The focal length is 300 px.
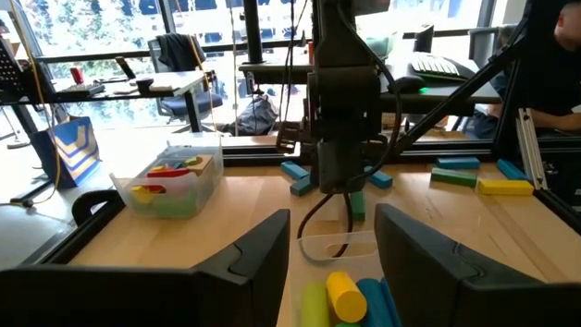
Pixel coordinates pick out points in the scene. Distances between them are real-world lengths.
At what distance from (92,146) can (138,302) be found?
129.51 inches

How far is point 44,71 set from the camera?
1.848 meters

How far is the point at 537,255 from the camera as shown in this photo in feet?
1.224

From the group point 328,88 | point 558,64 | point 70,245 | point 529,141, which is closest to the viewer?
point 328,88

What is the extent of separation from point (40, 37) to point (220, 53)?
1.830 meters

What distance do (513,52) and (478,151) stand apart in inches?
7.91

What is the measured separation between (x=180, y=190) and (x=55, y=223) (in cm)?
217.1

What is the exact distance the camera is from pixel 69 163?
246.3cm

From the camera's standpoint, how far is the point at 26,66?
5.968 feet

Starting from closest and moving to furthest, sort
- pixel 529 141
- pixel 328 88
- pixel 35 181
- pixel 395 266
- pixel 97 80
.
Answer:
pixel 395 266, pixel 328 88, pixel 529 141, pixel 97 80, pixel 35 181

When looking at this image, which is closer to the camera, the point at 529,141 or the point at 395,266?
the point at 395,266

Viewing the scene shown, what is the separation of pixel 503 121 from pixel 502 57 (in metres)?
0.121

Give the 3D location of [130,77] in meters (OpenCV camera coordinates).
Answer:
(-1.166, -0.631, 2.198)

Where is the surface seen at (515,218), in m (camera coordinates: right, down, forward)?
(0.340, 0.083, 0.440)

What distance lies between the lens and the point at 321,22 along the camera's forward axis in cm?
33.9

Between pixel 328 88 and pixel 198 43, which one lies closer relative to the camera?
pixel 328 88

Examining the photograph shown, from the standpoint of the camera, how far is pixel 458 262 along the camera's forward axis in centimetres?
6.2

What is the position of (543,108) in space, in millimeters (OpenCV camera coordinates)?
(1262, -275, 1461)

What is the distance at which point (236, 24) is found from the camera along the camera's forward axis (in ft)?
10.114

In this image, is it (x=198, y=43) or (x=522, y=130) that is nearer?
(x=522, y=130)

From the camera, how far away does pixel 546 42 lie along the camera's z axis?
19.07 inches

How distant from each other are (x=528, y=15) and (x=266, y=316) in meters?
0.626

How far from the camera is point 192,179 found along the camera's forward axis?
0.479 metres
